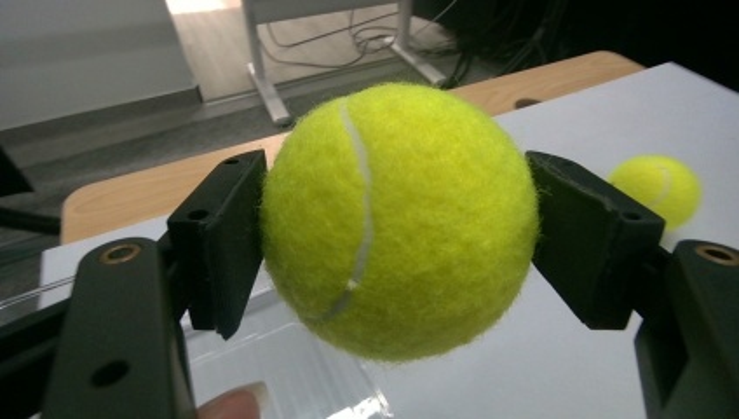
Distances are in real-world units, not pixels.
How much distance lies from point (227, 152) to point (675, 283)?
0.426 meters

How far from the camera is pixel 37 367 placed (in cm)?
6.5

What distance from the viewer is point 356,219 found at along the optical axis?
78 mm

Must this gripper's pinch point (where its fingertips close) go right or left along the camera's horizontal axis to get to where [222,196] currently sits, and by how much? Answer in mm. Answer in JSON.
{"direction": "left", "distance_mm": 37}

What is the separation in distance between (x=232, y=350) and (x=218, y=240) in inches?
7.91

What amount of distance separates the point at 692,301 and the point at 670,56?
1.509m

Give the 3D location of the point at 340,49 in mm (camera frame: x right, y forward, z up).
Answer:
(-160, 2109, 892)

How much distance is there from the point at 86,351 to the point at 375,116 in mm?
66

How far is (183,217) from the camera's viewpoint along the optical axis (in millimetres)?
76

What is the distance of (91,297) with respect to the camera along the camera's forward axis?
0.205 feet

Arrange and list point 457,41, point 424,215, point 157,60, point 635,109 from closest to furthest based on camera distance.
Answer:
point 424,215 < point 635,109 < point 157,60 < point 457,41

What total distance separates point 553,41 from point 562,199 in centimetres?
165.7

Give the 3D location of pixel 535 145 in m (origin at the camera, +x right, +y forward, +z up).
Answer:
(0.185, 0.419, 0.071)

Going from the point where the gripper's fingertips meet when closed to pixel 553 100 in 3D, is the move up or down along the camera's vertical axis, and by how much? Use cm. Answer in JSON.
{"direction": "up", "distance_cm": 13.6}

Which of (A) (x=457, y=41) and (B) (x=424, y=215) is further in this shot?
(A) (x=457, y=41)

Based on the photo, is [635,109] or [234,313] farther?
[635,109]

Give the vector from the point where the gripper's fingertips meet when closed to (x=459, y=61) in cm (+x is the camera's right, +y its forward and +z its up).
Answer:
(47.6, 190.9, 78.4)

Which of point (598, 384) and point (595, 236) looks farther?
point (598, 384)

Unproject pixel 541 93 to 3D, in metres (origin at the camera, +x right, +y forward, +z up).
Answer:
(0.247, 0.540, 0.167)

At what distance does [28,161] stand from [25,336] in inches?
70.44

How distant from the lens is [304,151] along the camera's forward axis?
87mm

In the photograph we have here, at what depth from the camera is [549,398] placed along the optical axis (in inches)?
9.25

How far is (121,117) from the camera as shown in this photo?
5.193 ft

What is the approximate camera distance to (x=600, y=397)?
23.7 centimetres

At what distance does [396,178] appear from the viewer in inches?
3.07

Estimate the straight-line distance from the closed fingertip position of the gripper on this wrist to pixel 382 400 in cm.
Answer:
17.1

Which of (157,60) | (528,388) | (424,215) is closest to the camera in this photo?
(424,215)
